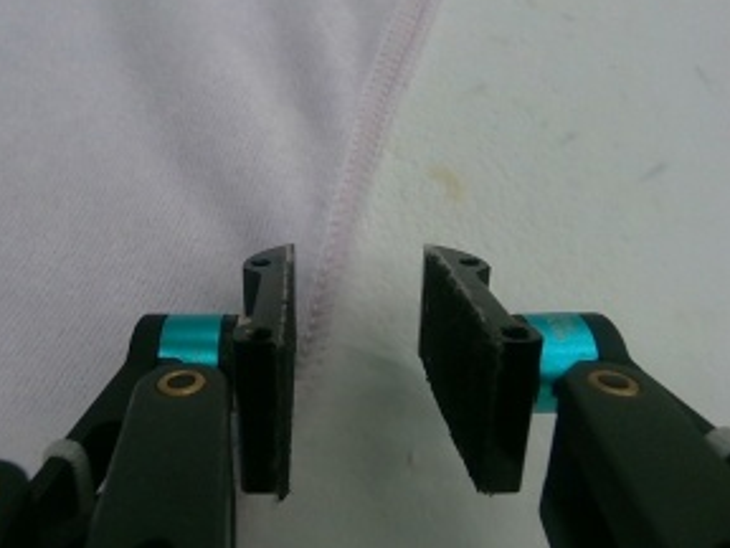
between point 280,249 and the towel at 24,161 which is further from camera The towel at 24,161
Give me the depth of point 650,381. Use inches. 2.9 inches
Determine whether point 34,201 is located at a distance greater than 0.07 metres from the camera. Yes
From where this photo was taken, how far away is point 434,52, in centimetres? 15.7 centimetres
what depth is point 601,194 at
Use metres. 0.143 metres
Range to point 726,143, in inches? 6.2 inches
